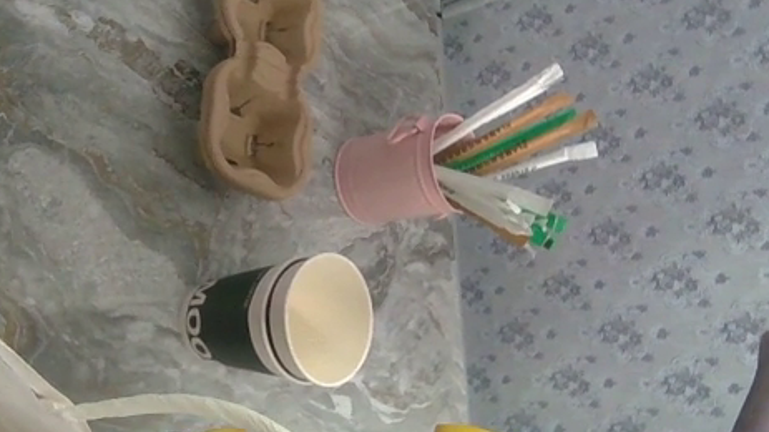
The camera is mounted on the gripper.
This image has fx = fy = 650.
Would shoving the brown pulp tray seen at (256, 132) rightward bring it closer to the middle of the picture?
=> Yes
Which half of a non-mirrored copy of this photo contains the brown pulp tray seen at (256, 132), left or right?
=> Left
